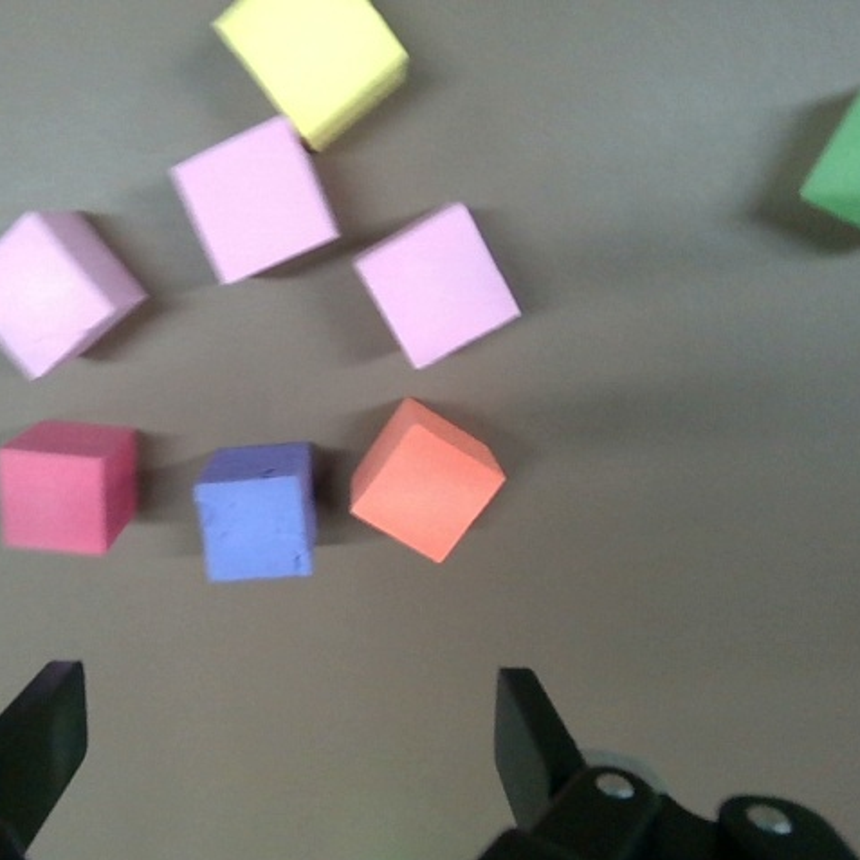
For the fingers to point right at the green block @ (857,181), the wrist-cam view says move up.
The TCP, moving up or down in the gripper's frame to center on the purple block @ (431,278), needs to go 126 mm up.
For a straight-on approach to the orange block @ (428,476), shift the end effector 60 mm to the right and 24 mm up.
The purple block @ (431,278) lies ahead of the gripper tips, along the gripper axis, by 194 mm.
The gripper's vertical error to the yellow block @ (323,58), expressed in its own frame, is 223 mm up.
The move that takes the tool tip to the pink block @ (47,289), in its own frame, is 137 mm to the left, 122 mm up and 202 mm forward.
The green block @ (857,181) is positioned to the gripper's right.
